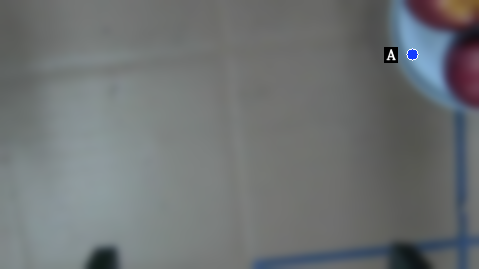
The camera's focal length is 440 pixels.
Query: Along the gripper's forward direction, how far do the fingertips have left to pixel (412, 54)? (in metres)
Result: 0.289 meters.
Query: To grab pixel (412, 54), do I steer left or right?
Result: Right.
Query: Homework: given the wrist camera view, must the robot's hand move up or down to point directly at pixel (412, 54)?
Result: Up.
